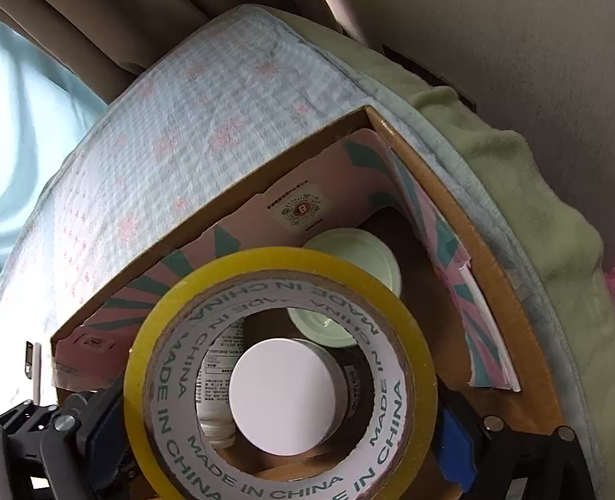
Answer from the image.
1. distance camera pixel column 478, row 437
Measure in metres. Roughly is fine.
0.06 m
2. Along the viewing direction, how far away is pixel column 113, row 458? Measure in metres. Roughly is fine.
0.06 m
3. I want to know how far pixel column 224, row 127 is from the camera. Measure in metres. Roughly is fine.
0.32 m
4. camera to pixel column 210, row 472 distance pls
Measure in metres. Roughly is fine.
0.08 m
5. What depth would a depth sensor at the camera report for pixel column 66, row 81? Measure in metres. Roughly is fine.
0.56 m
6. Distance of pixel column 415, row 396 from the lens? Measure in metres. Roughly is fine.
0.08 m
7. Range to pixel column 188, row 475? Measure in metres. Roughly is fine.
0.07 m
